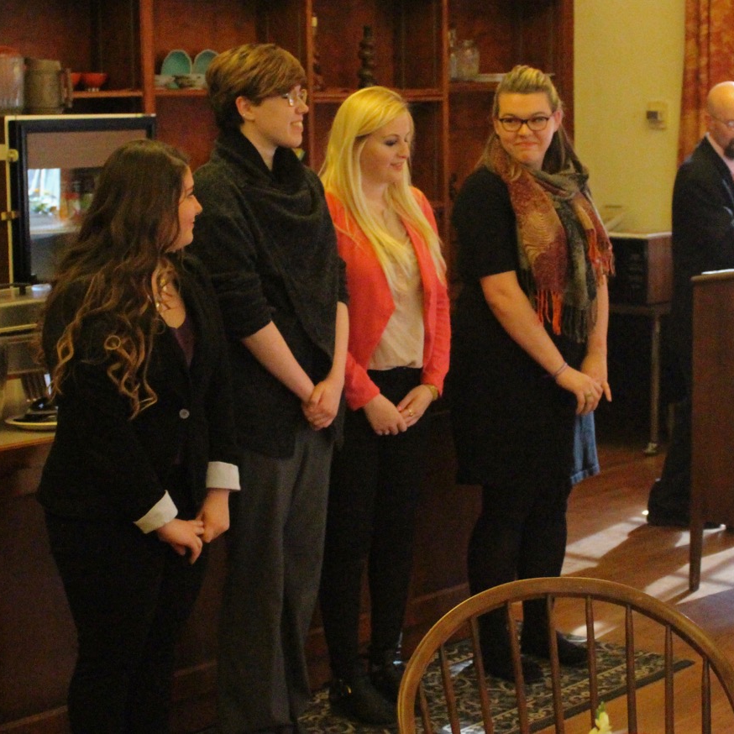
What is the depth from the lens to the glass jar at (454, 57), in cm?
629.3
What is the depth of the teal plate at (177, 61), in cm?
534.8
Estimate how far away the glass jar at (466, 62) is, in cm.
631.6
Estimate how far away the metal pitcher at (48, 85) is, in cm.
482.8
